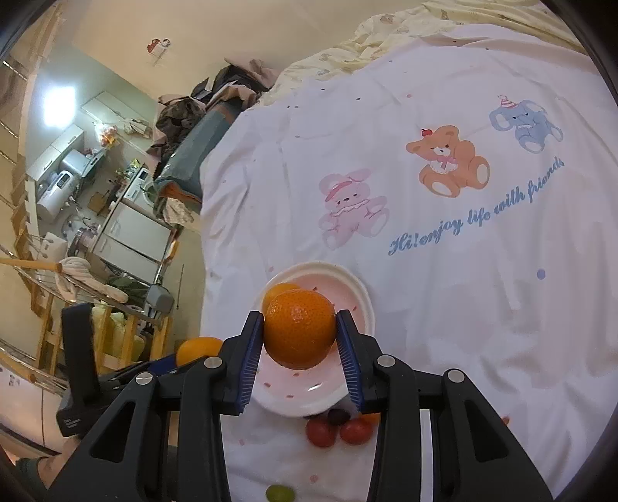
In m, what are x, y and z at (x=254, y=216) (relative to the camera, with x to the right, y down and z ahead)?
(-0.091, -0.082, 0.471)

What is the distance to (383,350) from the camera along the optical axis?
0.734ft

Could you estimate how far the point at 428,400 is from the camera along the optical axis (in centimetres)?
6.2

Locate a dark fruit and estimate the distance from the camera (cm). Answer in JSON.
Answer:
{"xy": [338, 415], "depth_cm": 20.7}

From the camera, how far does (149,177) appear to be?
2.378m

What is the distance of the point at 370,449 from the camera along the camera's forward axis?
6.72 inches

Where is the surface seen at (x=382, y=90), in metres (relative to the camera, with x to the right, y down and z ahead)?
(0.185, -0.368, 0.411)

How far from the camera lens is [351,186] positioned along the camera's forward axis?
1.172ft

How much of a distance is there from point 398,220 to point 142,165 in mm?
3195

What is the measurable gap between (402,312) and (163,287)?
213.7 centimetres

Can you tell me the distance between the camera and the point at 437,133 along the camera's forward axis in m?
0.284

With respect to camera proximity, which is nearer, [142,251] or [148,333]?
[148,333]

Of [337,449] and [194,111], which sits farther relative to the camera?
[194,111]

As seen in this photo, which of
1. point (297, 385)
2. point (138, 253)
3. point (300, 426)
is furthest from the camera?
point (138, 253)

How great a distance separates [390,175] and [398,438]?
33.4 centimetres

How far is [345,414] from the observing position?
0.206 m

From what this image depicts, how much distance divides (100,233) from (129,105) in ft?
6.252

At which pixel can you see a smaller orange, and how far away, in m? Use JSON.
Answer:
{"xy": [299, 329], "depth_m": 0.111}

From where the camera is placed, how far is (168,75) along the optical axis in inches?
43.37
